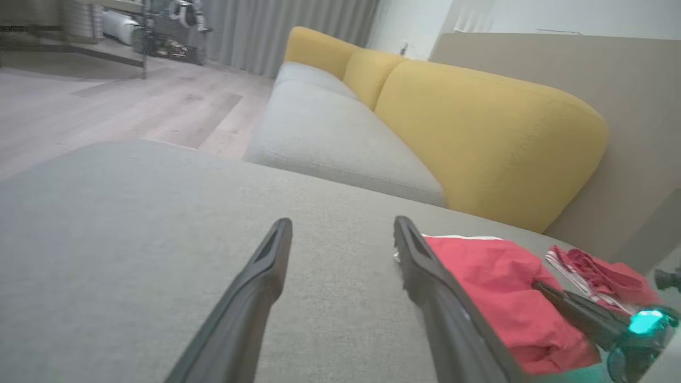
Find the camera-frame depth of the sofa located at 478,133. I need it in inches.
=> about 29.1 inches
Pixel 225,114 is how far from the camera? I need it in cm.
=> about 167.9 centimetres
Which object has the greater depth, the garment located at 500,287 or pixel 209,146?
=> pixel 209,146
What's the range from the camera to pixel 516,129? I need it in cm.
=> about 63.5 centimetres
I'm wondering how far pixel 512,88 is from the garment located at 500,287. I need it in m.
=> about 0.672 metres
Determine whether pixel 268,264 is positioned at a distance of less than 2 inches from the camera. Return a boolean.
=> false
